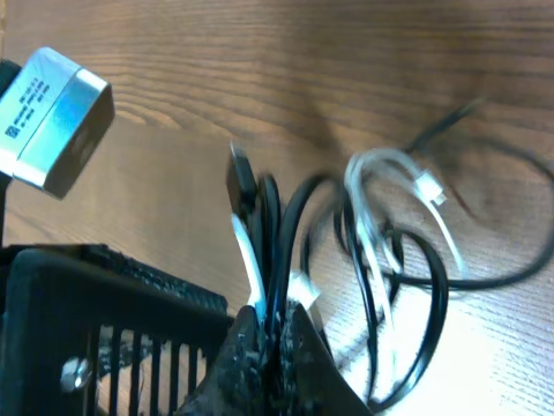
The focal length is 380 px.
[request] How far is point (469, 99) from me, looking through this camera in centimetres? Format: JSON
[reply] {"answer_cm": 24.2}
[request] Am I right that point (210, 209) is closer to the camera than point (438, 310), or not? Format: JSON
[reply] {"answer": false}
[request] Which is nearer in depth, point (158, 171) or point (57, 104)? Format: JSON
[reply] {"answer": "point (57, 104)"}
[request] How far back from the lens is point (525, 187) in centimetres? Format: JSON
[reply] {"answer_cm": 22.6}
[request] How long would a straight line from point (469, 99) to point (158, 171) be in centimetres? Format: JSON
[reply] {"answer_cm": 30.9}
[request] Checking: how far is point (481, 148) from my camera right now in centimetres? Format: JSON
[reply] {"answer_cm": 23.8}
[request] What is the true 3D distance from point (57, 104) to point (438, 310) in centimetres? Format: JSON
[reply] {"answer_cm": 24.5}
